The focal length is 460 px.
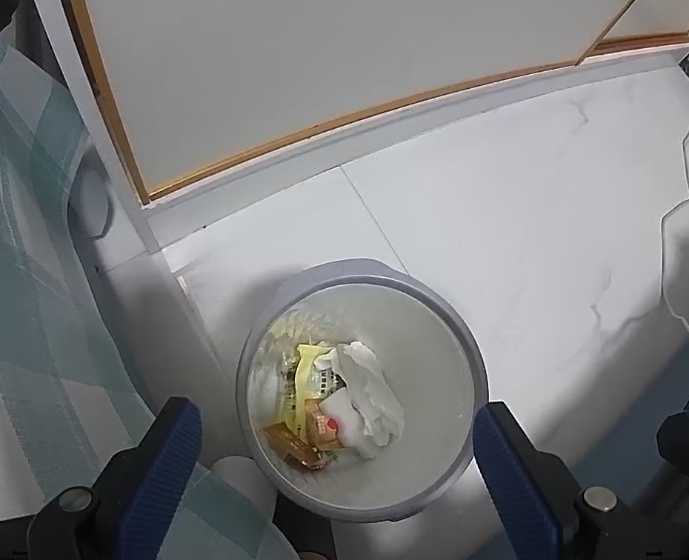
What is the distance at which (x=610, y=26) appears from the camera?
493 mm

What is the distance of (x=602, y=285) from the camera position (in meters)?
0.571

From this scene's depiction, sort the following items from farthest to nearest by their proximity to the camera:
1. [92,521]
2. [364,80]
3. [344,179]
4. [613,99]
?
[613,99] > [344,179] > [364,80] > [92,521]

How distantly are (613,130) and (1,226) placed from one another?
0.868 m

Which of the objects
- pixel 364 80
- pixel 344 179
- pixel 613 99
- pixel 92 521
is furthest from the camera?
pixel 613 99

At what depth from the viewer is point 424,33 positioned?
351mm

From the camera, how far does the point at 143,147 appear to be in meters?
0.312

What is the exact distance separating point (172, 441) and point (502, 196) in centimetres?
56.9

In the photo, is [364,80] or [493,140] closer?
[364,80]

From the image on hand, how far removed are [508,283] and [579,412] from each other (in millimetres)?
191

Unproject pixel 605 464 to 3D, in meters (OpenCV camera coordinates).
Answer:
(0.309, 0.214, 0.441)

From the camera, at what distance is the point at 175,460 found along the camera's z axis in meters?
0.090

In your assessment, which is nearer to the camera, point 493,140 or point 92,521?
point 92,521

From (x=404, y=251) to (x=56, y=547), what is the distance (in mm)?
496

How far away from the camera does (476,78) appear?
0.485 metres

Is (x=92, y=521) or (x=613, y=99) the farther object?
(x=613, y=99)

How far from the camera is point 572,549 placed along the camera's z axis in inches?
2.42

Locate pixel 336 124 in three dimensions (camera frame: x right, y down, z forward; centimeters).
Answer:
(-0.7, -15.3, 43.0)

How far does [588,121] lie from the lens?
677mm

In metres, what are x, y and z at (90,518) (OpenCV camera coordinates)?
(-0.044, 0.041, 0.062)

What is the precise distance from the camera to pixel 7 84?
7.42 inches

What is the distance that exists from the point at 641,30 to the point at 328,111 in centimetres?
65.2

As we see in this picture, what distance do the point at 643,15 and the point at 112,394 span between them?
85.4 cm
